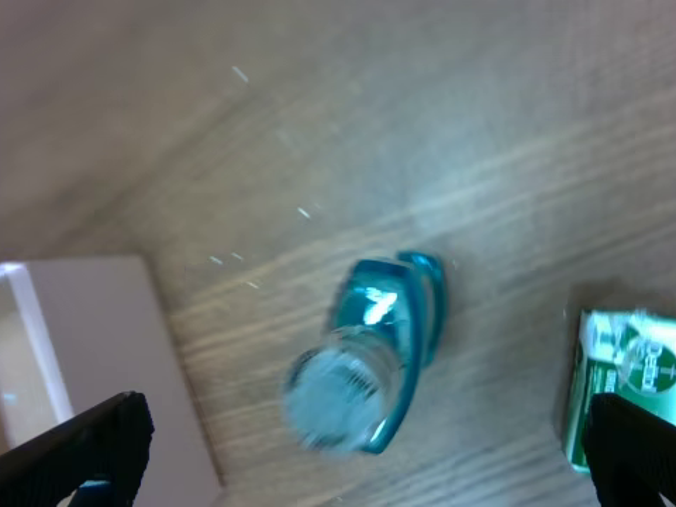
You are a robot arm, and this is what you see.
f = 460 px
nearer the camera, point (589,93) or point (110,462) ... Point (110,462)
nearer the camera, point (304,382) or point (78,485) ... Point (78,485)
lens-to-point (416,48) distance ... 11.3 inches
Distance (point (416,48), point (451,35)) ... 0.9 inches
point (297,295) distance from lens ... 12.5 inches
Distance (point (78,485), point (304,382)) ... 2.5 inches
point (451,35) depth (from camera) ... 11.1 inches
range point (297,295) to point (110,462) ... 9.2 inches
